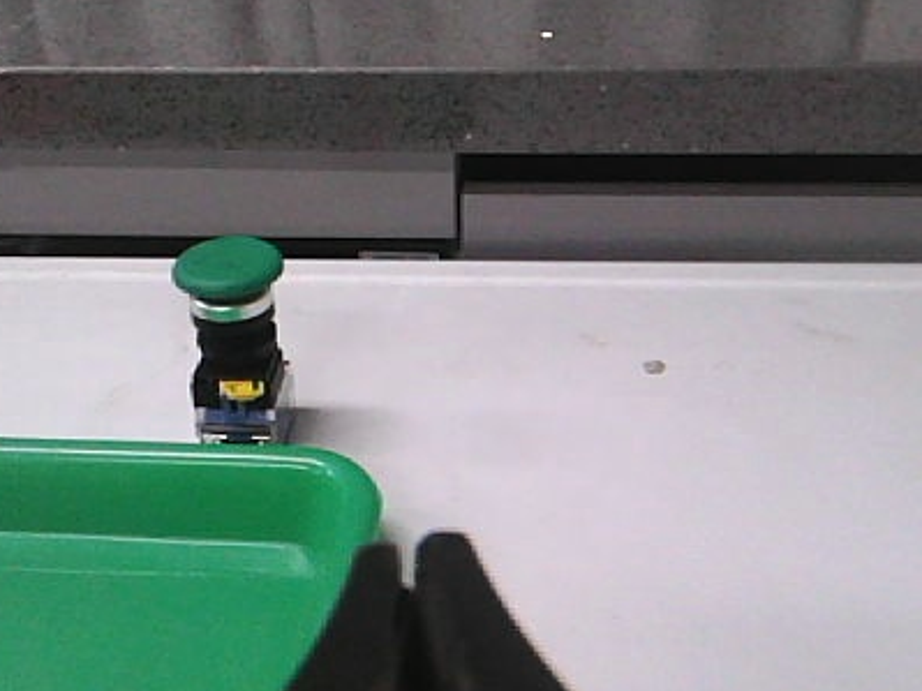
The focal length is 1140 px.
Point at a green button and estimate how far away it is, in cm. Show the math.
Pixel: (220, 271)
Edges: (174, 269), (280, 269)
Span in pixels = 280 - 174 = 106 px
True span ≈ 3.6 cm
Distance from the camera = focal length * true span / span in pixels = 1140 * 3.6 / 106 = 38.7 cm
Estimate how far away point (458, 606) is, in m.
0.096
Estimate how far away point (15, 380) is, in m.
0.477
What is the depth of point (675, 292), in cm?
51.7
